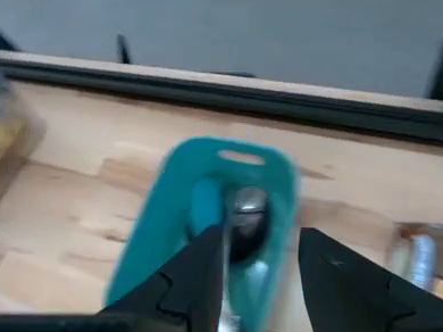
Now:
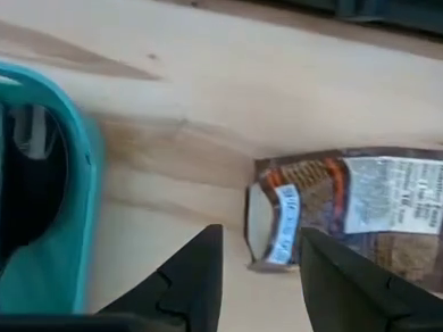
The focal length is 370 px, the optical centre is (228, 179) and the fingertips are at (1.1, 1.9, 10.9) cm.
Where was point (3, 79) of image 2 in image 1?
[256, 159]
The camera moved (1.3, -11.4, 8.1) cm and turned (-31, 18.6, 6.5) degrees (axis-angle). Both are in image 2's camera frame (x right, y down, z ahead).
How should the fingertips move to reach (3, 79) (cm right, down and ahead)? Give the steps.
Same point in image 1: (256, 159)
Lens distortion: small
Corrected for the turn = (256, 159) rotated by (31, -18.6, -6.5) degrees = (107, -74)
Parallax in y = -74 - 79 = -153 px
Pixels from centre = -74 - 179 = -253 px
Depth = (focal length · move down - pixels from centre · move ahead) / parallax = (370 · (-11.4) - (-253) · 8.1) / (-153) = (-4218 - (-2049.3)) / (-153) = -2168.7 / (-153) = 14.2 cm
Right of the camera = (x - centre x) · depth / focal length = (3 - 228) · 14.2 / 370 = -8.6 cm
Down from the camera = (y - centre y) · depth / focal length = (79 - 179) · 14.2 / 370 = -3.8 cm
Offset = (right, down, depth) - fingertips = (-8.6, -3.8, 14.2) - (1.1, 1.9, 10.9) = (-9.7, -5.7, 3.3) cm
Between the fingers? no
